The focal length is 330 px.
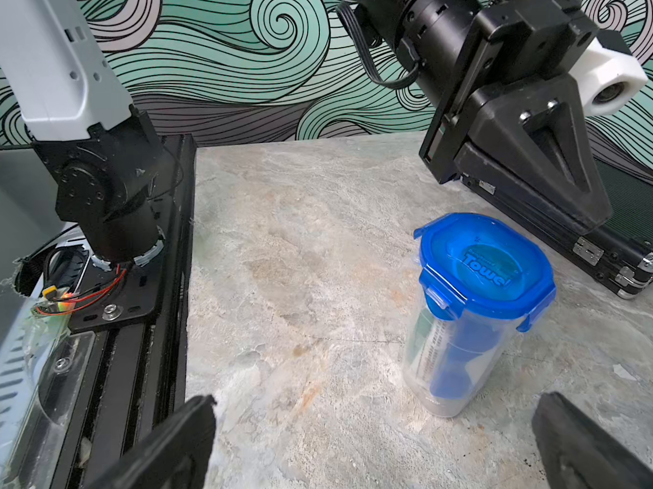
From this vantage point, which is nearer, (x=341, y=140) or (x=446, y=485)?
(x=446, y=485)

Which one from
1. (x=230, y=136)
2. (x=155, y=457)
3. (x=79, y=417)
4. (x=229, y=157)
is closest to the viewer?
(x=155, y=457)

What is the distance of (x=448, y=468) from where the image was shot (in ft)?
0.837

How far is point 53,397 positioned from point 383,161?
0.531 meters

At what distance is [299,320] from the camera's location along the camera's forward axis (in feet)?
1.168

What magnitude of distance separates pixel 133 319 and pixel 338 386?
0.208 m

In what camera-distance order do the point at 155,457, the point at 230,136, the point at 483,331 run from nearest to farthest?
1. the point at 155,457
2. the point at 483,331
3. the point at 230,136

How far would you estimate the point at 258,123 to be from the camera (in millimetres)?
675

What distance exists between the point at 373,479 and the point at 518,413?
14.2cm

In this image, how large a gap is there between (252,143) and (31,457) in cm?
49.8

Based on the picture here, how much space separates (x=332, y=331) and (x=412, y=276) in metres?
0.124

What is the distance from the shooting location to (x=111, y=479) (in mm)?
76

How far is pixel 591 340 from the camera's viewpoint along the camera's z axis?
1.099 ft

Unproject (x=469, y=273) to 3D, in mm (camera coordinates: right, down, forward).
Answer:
(91, 17, 198)

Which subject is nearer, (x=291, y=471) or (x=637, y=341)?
(x=291, y=471)

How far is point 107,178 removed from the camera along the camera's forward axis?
1.041 feet

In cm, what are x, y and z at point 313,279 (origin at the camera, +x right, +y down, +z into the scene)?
(-1.2, 3.8, 39.8)

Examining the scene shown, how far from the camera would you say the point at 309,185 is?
54.8 centimetres

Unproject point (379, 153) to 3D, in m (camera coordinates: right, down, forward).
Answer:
(0.112, -0.173, 0.649)

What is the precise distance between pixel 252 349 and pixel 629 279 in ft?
1.433

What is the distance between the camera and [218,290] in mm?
385

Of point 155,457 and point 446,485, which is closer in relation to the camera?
point 155,457

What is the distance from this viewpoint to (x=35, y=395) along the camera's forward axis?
30.2 centimetres
